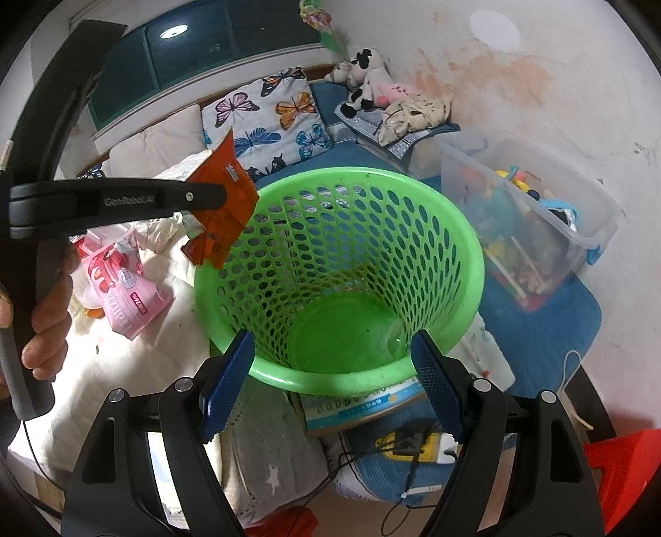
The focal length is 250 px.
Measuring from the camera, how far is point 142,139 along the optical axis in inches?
34.58

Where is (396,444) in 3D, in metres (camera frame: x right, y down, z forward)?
(0.086, 0.237, 0.271)

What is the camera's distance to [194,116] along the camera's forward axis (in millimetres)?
911

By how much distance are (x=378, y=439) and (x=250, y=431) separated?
29.3 cm

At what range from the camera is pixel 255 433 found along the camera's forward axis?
0.156 m

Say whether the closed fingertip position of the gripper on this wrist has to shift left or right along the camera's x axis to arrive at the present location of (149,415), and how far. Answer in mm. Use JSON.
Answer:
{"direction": "left", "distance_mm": 60}

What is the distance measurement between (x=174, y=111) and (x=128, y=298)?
197.0 centimetres

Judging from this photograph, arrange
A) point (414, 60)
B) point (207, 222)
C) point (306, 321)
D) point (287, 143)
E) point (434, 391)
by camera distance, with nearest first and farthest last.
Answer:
point (434, 391)
point (207, 222)
point (306, 321)
point (414, 60)
point (287, 143)

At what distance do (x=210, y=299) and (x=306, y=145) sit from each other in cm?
109.8

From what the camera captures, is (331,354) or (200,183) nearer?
(200,183)

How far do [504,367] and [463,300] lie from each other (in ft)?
1.088

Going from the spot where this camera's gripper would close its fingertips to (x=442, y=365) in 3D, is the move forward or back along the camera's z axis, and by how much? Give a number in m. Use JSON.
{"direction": "back", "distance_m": 0.046}

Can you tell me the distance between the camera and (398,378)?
140mm

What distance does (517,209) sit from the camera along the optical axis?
37.3cm

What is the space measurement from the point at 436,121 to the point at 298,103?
0.657 m

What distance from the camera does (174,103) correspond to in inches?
52.65

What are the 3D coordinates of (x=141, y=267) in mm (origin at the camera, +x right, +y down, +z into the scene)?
(-196, 1, 209)

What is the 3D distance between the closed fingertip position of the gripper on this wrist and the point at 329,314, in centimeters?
32.4

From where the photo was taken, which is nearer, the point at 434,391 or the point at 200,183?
the point at 434,391

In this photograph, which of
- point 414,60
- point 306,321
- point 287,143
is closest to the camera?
point 306,321

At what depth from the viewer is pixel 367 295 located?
1.474 ft

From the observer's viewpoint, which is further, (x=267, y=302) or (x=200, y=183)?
(x=267, y=302)

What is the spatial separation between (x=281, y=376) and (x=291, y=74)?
1.280 m

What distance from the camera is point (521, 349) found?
15.12 inches

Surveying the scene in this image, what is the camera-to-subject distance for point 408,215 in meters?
0.301

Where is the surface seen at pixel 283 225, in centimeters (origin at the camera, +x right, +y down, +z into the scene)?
(-6.4, -5.3, 32.8)

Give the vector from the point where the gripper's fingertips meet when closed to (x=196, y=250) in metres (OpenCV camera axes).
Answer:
(-0.102, -0.049, 0.042)
